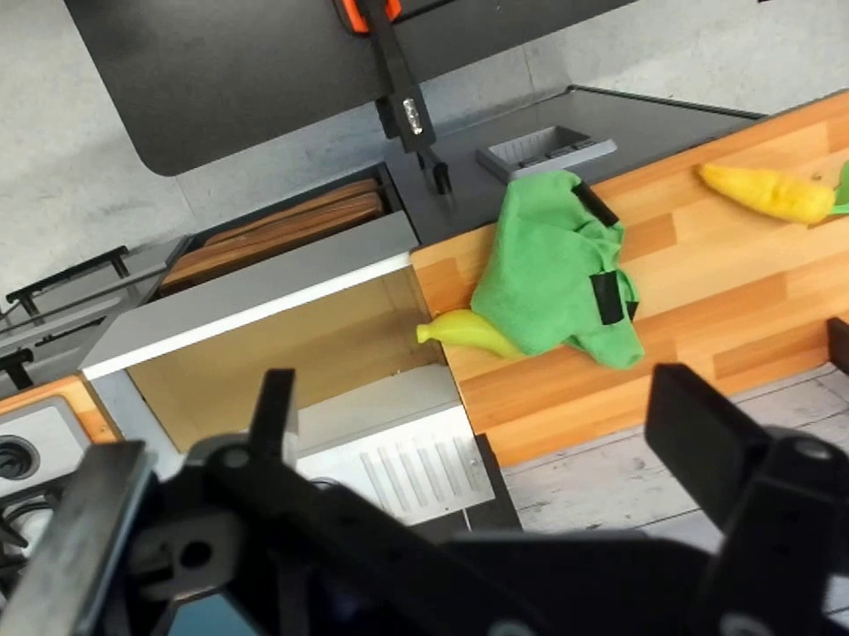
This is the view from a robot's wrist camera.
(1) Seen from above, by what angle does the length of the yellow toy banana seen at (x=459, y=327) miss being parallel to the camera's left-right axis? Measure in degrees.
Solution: ~9 degrees
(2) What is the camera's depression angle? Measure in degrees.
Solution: ~68 degrees
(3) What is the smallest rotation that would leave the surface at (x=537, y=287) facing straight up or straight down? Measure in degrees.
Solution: ~14 degrees
